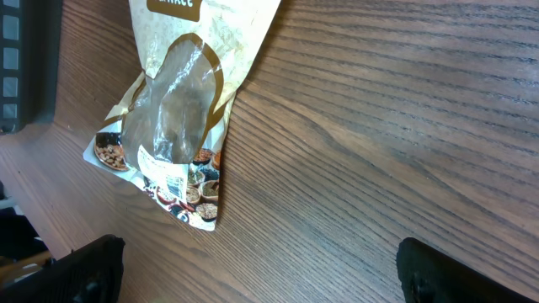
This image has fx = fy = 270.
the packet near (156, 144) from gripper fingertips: 0.138 meters.
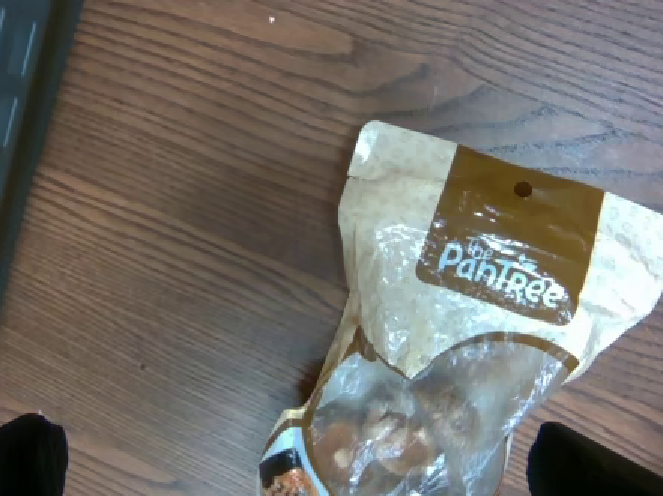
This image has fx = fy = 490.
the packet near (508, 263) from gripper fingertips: 0.154 meters.
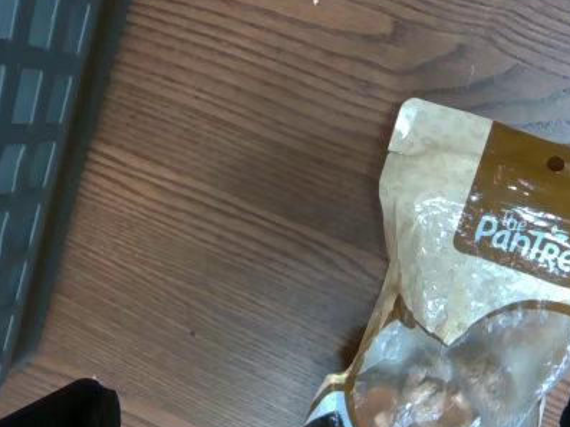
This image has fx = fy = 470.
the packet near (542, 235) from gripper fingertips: 0.154 meters.
